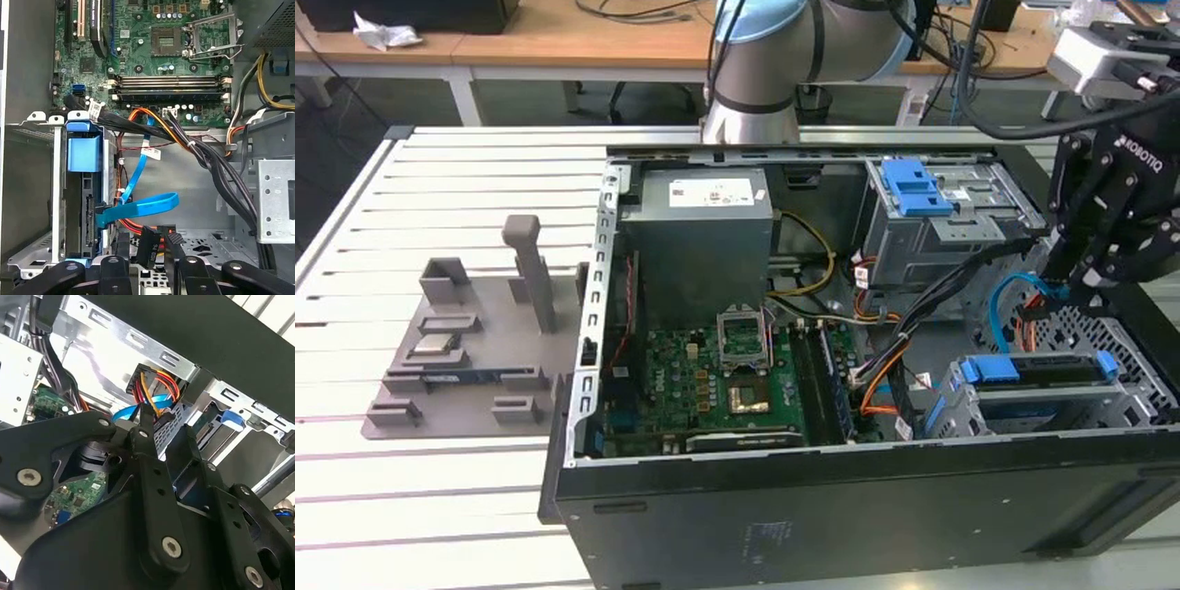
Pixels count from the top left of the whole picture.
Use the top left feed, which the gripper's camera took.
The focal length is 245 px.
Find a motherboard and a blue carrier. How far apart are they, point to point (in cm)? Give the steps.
Motherboard: at (171, 55), depth ≈ 33.3 cm
Blue carrier: at (83, 153), depth ≈ 19.0 cm
Offset in the image plane ≈ 16.0 cm
Depth offset = 33.3 - 19.0 = 14.3 cm
Straight-line distance = sqrt(offset in the image plane^2 + depth offset^2) = sqrt(16.0^2 + 14.3^2) = 21.5 cm
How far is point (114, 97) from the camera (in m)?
0.313
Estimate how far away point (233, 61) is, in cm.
33.7
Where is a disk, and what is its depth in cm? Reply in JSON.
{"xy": [86, 215], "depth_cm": 19.2}
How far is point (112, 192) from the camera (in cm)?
23.3
